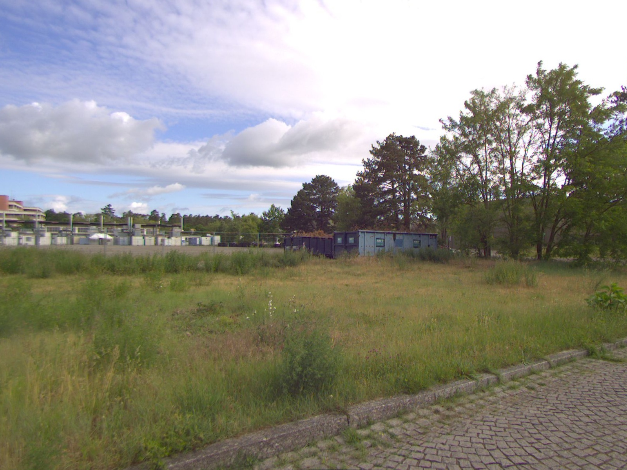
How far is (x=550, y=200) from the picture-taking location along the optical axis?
16.7 m

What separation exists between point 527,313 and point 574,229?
48.9ft

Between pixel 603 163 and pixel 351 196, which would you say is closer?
pixel 603 163

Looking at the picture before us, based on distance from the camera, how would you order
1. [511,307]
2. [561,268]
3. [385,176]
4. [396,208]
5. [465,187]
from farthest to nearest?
[385,176] → [396,208] → [465,187] → [561,268] → [511,307]

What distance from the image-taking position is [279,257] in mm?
17465

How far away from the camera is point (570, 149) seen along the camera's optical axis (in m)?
16.1

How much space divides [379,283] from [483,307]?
524 centimetres

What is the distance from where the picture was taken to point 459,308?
776 centimetres

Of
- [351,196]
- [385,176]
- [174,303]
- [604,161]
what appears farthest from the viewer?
[351,196]

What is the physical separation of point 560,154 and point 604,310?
12.3m

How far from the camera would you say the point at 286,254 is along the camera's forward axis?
17389 mm

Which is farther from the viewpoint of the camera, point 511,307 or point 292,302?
point 292,302

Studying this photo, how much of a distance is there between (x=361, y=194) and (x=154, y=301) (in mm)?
61153

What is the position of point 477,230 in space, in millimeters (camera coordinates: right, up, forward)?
(10106, 233, 23165)

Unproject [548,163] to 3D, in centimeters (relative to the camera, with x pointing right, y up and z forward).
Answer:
(1107, 323, 1751)

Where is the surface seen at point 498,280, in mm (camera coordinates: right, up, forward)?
(5932, -1404, 11971)

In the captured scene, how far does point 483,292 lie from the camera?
10.0 meters

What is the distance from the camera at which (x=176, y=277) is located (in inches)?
451

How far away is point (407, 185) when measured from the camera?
60416 millimetres

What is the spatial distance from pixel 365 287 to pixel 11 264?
12.4m

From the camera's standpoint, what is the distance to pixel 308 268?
1629cm

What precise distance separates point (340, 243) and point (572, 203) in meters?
11.8

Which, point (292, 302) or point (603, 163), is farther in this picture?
point (603, 163)
